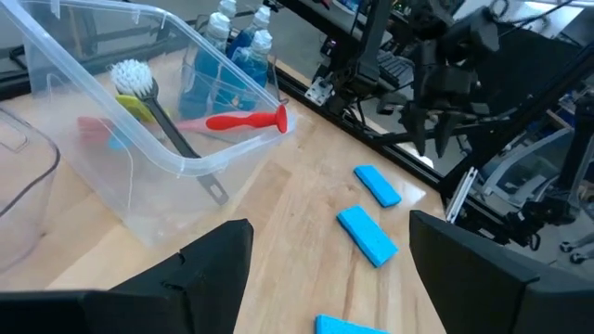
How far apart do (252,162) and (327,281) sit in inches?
7.55

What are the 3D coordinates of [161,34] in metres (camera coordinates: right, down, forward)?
(-0.188, -0.184, 0.405)

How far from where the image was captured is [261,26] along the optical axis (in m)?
0.562

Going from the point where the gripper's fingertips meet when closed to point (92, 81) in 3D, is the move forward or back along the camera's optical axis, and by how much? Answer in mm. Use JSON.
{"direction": "forward", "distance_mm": 125}

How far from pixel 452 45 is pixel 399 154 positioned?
1.237ft

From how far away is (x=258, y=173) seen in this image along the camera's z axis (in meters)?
0.494

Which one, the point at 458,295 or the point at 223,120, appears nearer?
the point at 458,295

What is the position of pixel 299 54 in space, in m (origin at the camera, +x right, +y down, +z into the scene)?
(-0.001, -1.406, 3.646)

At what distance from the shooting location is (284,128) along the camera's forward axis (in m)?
0.317

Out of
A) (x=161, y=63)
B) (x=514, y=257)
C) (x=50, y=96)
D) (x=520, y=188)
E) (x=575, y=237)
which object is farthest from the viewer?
(x=575, y=237)

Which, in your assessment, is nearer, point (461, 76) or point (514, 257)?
point (514, 257)

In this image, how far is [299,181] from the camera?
1.744ft

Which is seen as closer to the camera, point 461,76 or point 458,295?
point 458,295

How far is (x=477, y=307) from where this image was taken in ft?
0.230

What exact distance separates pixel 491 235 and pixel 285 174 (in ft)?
2.126

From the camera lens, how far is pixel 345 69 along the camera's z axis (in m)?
0.731

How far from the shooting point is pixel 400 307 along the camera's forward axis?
435mm

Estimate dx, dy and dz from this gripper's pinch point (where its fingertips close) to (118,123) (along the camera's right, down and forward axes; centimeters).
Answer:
(-14.7, -5.4, 11.6)

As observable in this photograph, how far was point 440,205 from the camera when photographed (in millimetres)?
748

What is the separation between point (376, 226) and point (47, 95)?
1.569 feet

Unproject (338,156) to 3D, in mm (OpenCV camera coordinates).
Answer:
(86, -30, 666)

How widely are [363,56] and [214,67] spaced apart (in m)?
0.427

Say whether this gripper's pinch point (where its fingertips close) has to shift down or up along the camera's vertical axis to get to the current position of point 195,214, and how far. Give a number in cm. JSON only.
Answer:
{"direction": "down", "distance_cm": 3.3}

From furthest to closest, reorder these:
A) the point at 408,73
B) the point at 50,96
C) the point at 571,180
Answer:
the point at 408,73 > the point at 571,180 > the point at 50,96

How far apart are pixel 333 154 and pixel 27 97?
51.0 centimetres

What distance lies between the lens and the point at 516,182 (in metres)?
2.342

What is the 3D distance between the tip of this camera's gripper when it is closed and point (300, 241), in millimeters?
333
